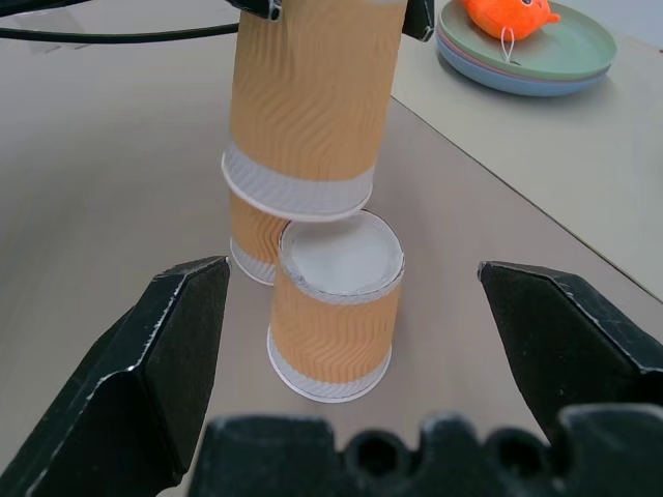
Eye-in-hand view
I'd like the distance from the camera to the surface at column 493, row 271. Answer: 9.6 cm
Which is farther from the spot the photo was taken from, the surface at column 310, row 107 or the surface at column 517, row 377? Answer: The surface at column 310, row 107
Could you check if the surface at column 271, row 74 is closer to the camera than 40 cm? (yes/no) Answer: Yes
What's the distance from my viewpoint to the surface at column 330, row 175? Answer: 16.6 cm
